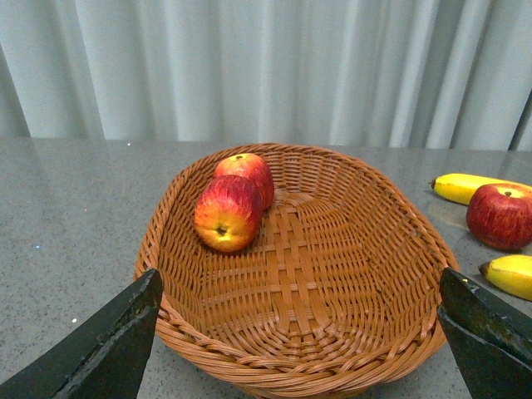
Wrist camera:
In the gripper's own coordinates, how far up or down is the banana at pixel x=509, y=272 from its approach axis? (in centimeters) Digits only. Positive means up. -13.3
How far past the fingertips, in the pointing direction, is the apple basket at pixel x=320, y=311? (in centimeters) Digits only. 11.1
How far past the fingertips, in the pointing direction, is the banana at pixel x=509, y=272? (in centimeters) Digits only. 15.0
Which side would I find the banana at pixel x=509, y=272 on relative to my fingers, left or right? right
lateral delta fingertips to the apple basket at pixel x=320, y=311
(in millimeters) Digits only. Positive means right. +35
